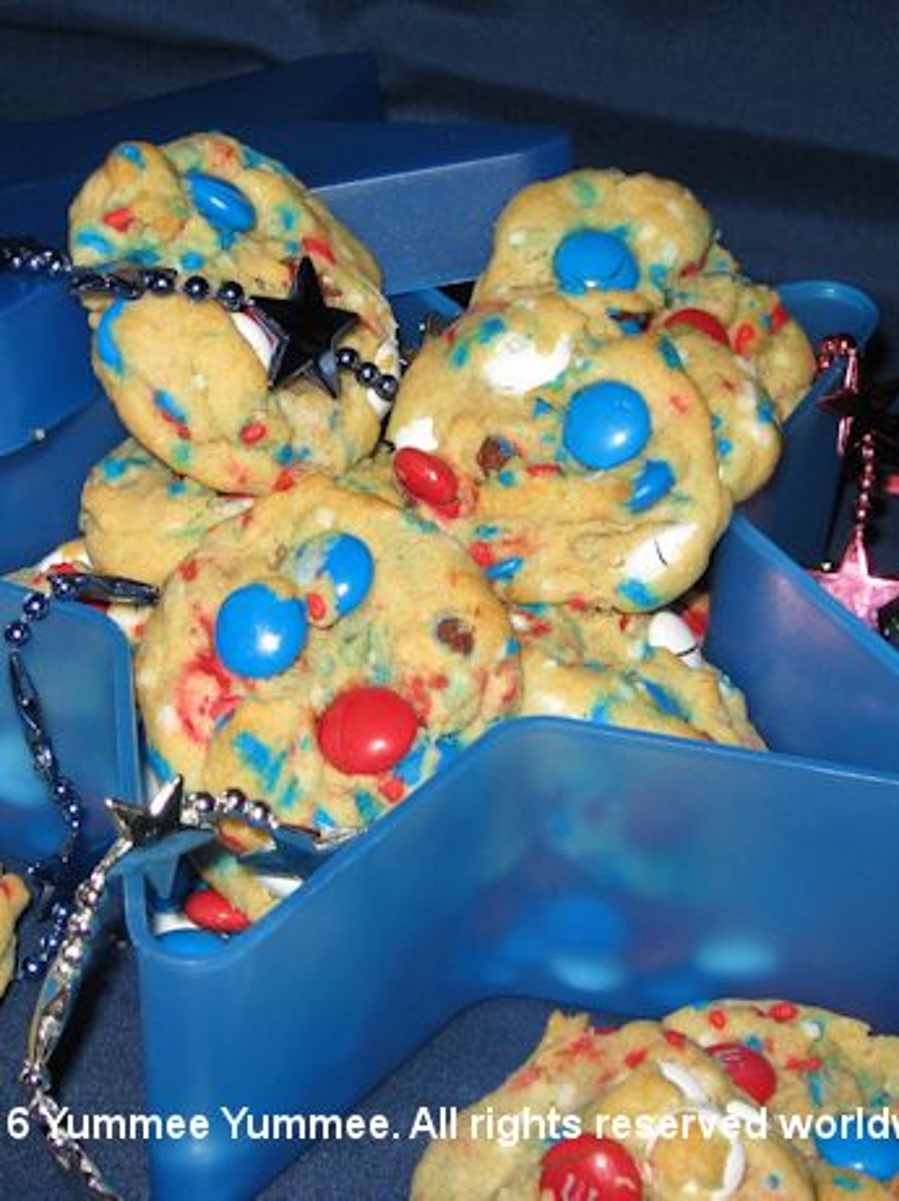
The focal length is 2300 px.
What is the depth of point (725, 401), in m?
0.37
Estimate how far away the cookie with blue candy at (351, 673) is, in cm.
34.3
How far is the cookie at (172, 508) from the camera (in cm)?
37.7
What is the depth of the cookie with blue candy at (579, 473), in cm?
36.2
